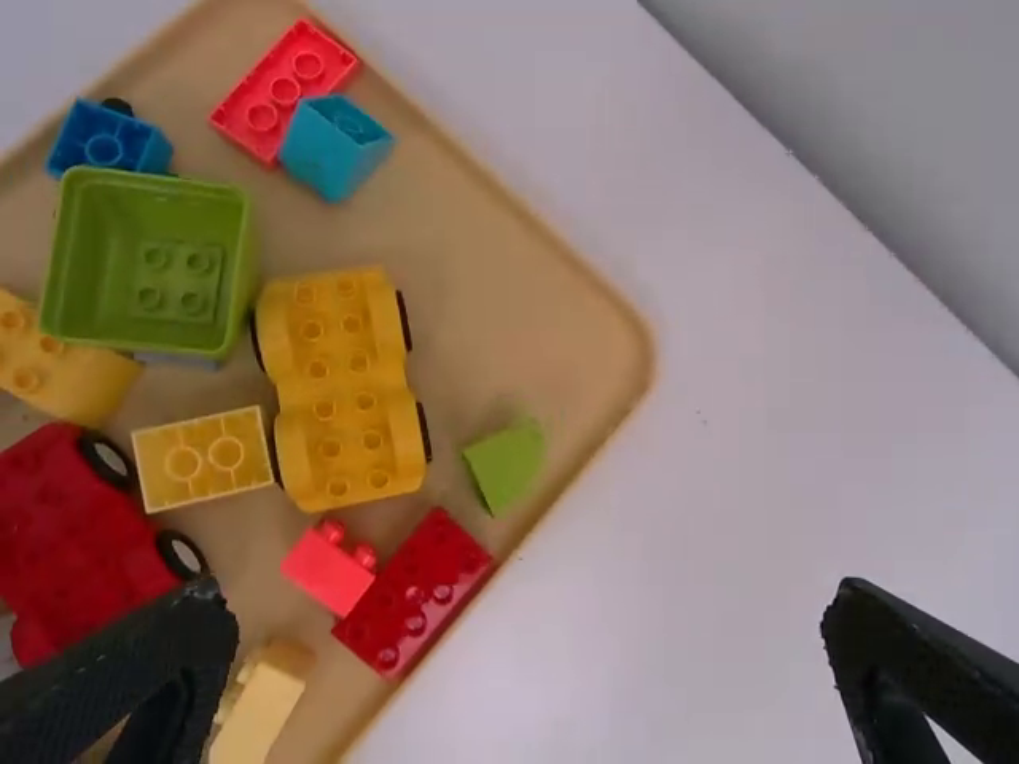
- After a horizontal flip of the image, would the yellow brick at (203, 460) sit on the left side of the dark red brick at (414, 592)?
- no
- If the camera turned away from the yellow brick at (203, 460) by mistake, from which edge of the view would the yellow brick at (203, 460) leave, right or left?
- left
